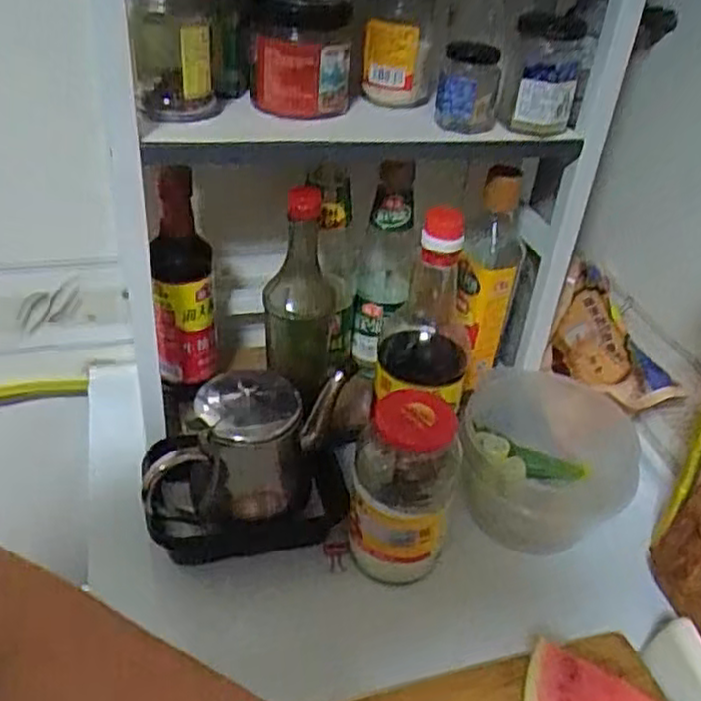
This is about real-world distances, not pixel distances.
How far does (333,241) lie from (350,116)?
151 mm

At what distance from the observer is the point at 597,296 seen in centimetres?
72.9

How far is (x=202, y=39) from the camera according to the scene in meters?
0.519

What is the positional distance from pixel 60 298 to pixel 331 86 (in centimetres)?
36.8

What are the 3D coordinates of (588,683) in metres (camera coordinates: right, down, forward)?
(0.157, 0.220, 0.483)

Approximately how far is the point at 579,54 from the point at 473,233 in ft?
0.576

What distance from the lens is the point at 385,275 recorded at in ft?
2.637

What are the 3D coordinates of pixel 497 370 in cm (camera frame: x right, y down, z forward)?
(14.5, 2.0, 71.9)

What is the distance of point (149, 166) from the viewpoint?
0.583 m

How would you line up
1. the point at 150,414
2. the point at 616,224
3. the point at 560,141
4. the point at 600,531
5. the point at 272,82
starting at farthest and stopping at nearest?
the point at 150,414, the point at 616,224, the point at 600,531, the point at 560,141, the point at 272,82

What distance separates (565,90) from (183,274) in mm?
360

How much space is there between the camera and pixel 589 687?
48.1 centimetres

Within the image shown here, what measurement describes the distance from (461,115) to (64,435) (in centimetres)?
56.8

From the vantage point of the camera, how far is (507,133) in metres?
0.602

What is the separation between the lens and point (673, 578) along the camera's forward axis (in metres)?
0.608

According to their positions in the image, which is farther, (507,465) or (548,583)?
(548,583)

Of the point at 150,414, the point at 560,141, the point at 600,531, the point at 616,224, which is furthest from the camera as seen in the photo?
the point at 150,414

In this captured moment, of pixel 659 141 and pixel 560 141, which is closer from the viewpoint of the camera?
pixel 560 141

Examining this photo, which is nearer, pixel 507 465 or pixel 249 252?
pixel 507 465

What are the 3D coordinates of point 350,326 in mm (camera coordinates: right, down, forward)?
(1, -25, 740)

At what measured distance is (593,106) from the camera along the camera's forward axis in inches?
23.55

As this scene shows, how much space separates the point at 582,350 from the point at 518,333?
0.211 ft

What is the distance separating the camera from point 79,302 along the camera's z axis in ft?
2.476
